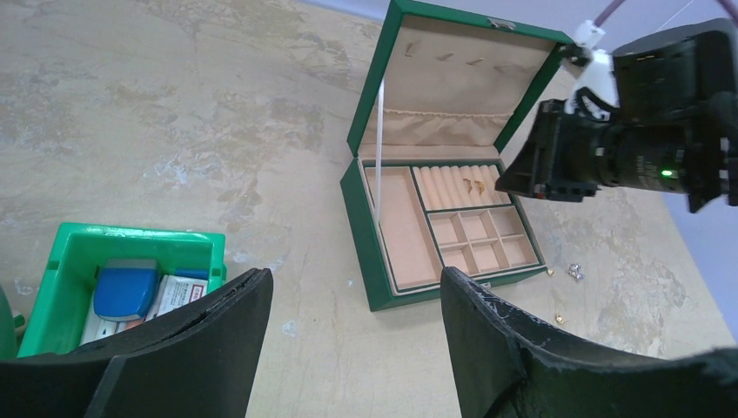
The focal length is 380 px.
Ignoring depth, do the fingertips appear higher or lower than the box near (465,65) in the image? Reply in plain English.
The fingertips are lower in the image.
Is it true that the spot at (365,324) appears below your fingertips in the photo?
Yes.
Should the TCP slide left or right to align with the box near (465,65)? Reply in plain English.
For the box near (465,65), it's right.
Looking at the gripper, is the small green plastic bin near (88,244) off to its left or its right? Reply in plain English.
Left, that's it.
